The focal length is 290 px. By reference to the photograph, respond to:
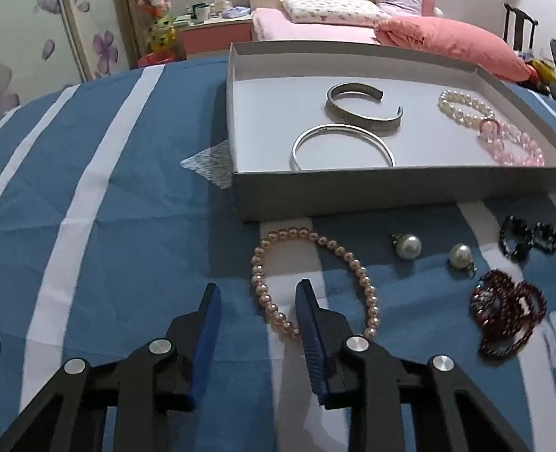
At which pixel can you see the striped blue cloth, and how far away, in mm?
[71, 218], 151 mm

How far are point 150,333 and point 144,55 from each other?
2143mm

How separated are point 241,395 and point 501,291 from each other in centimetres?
13.7

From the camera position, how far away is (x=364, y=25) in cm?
139.1

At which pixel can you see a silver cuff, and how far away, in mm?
(363,108), 225 mm

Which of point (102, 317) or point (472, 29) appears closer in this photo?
point (102, 317)

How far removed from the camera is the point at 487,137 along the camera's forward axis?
0.20 m

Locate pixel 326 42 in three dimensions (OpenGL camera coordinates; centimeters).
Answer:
(5.4, 19.0, -25.6)

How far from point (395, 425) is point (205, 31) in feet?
6.34

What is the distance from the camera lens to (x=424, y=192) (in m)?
0.15

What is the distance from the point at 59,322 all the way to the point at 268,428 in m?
0.11

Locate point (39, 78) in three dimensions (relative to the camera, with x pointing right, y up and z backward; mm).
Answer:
(-911, 569, -724)

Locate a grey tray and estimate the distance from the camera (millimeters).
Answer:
(401, 185), 140 millimeters

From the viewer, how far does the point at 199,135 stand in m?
0.20

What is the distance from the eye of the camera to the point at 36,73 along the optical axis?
70.0 centimetres

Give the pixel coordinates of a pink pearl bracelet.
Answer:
(314, 279)

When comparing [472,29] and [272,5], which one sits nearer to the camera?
[472,29]

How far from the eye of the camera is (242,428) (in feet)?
0.30

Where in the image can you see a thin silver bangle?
(342,145)

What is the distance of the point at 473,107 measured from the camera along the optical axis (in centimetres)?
24.7

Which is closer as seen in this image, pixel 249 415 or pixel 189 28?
pixel 249 415

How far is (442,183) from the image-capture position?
14.3 centimetres
